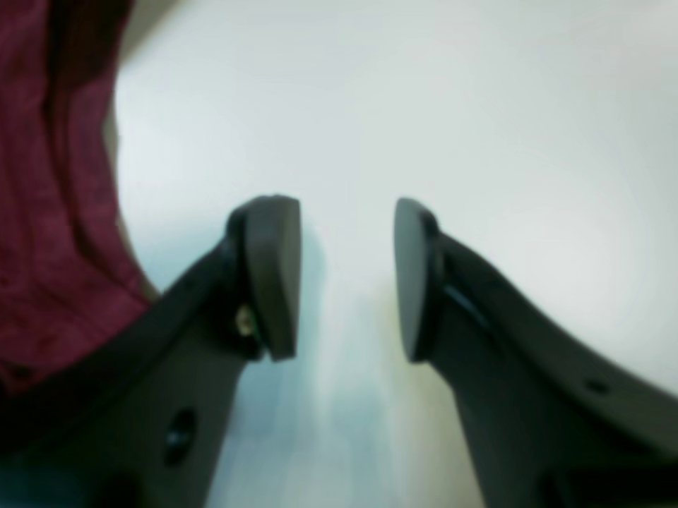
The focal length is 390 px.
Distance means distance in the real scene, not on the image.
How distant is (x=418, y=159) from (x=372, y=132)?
2.3 centimetres

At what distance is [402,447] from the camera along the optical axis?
0.509 feet

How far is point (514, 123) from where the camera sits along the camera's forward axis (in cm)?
16.8

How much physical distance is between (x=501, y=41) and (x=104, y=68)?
177mm

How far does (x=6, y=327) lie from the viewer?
15.9 cm

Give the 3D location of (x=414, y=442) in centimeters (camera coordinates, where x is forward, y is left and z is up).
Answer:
(15.5, -3.1, -7.6)

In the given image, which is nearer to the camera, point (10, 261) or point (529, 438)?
point (529, 438)

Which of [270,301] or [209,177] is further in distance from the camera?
[209,177]

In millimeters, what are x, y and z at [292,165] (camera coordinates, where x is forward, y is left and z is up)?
(168, 20, 38)

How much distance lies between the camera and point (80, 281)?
0.162 m

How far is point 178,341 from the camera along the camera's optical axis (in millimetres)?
67

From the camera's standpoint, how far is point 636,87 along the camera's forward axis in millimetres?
168

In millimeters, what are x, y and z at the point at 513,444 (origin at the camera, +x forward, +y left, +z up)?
(64, -29, -32)

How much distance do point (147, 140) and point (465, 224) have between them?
142 millimetres

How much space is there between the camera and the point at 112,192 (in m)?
0.167

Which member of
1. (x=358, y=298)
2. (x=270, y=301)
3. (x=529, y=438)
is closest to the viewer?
(x=529, y=438)

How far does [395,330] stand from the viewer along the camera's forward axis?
0.525ft

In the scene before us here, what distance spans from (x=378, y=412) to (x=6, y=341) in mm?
154

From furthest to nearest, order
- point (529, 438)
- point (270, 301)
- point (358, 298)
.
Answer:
point (358, 298) → point (270, 301) → point (529, 438)

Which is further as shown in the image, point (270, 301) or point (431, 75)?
point (431, 75)

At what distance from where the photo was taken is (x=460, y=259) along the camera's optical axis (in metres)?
0.085

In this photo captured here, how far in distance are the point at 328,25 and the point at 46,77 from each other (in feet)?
0.410

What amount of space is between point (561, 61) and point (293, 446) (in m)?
0.202
